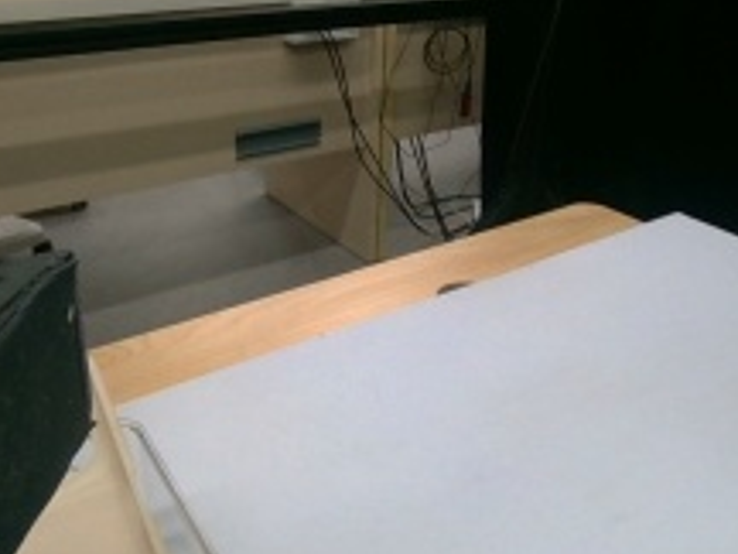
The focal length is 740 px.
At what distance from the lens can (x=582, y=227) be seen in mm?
719

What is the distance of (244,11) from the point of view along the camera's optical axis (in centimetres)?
114.3

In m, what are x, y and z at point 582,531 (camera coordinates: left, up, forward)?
(-0.102, -0.121, 0.363)

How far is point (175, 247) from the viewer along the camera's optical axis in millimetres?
2005

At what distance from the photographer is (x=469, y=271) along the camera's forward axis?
0.64m

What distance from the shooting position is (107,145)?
4.740ft

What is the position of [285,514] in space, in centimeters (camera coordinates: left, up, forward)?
(4.1, -11.5, 36.7)

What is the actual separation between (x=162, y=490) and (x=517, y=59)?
1433 millimetres

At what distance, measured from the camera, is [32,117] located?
1337 mm

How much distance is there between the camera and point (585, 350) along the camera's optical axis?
499 millimetres

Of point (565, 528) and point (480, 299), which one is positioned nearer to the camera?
point (565, 528)

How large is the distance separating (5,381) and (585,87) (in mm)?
1648

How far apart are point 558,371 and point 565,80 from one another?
4.043 feet

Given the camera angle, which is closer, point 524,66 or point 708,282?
point 708,282

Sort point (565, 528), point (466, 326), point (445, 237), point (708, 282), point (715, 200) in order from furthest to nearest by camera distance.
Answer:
1. point (445, 237)
2. point (715, 200)
3. point (708, 282)
4. point (466, 326)
5. point (565, 528)

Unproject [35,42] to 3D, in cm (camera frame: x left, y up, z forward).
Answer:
(45.5, 32.0, 98.3)

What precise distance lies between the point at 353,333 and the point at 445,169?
1597 mm

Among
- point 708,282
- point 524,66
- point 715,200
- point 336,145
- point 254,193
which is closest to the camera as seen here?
point 708,282

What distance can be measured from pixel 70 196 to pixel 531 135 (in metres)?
0.97

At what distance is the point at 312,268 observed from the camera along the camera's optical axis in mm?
1926

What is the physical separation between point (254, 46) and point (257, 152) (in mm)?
239

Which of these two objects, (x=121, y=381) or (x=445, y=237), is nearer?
(x=121, y=381)

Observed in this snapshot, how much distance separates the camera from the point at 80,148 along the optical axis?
4.652 ft
